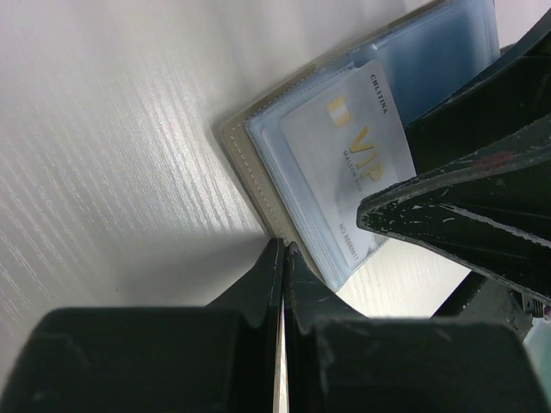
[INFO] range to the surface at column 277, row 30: 14 centimeters.
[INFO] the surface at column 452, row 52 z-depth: 18 centimeters.
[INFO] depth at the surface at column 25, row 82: 9 centimeters.
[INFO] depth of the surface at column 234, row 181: 14 centimeters.
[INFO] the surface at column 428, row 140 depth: 16 centimeters.
